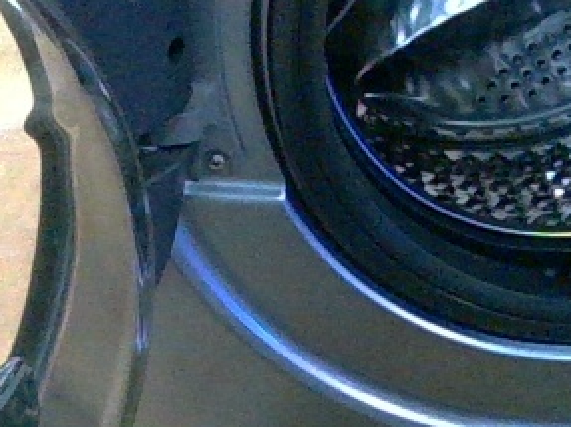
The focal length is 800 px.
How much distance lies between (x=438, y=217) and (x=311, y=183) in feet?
0.40

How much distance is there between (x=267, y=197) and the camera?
42.9cm

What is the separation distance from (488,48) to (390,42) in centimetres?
10.2

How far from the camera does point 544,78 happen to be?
0.82 meters

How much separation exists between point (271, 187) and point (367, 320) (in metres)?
0.10

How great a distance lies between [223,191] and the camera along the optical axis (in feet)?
1.40

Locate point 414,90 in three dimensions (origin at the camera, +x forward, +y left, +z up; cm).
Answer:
(82.8, -13.3, 12.7)

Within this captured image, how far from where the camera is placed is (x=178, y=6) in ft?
1.12

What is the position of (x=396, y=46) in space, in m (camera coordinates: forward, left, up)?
(0.830, -0.115, 0.172)

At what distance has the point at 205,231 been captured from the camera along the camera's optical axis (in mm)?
438

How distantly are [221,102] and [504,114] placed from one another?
0.49 meters

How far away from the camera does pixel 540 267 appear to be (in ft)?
1.67

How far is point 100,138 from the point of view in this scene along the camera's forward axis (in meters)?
0.21

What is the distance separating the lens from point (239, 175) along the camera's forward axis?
42.5cm

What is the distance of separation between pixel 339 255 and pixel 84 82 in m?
0.28

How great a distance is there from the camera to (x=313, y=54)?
387 mm

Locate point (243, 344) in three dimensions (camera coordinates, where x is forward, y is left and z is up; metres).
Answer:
(0.481, 0.025, -0.080)

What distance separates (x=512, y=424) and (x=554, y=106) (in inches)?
16.40
